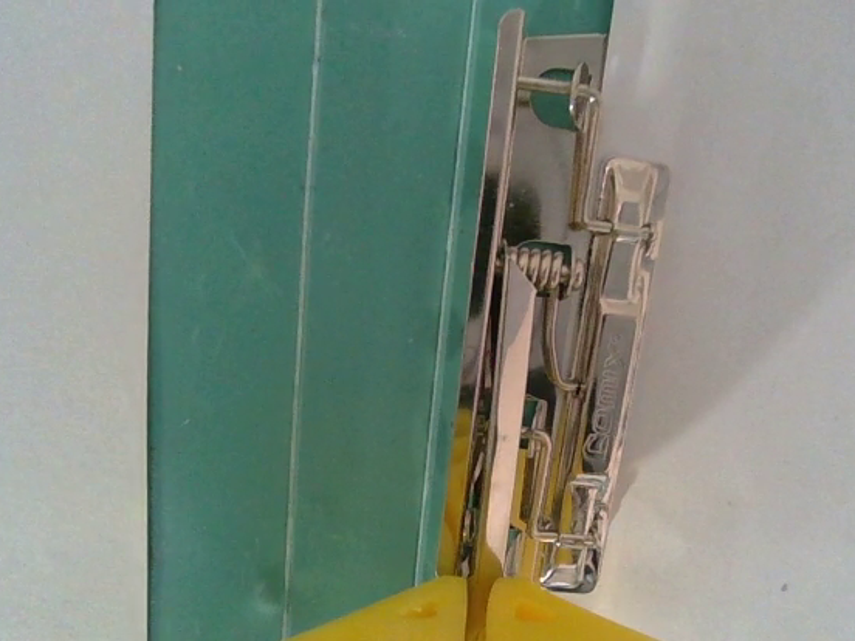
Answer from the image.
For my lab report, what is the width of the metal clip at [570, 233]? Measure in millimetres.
23 mm

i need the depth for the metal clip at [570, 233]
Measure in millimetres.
83 mm

